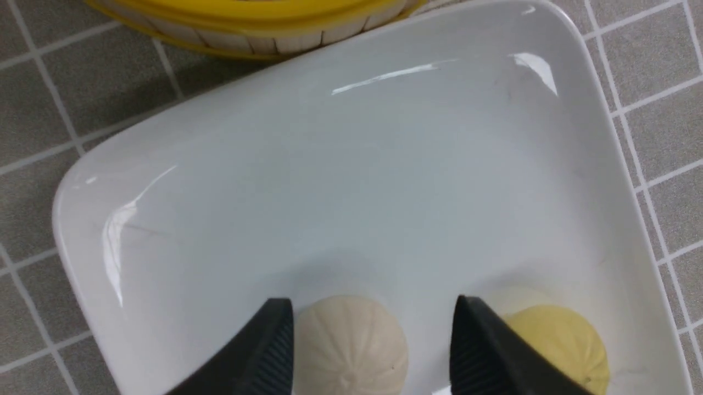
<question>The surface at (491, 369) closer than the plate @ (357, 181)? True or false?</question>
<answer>true</answer>
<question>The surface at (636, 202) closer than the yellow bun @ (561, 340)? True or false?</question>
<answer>false</answer>
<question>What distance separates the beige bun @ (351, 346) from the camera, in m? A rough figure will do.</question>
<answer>0.22</answer>
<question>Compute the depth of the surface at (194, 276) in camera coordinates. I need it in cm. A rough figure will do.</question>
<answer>22</answer>
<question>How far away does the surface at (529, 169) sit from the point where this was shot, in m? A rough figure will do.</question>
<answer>0.24</answer>
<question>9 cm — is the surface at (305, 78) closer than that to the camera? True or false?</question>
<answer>false</answer>
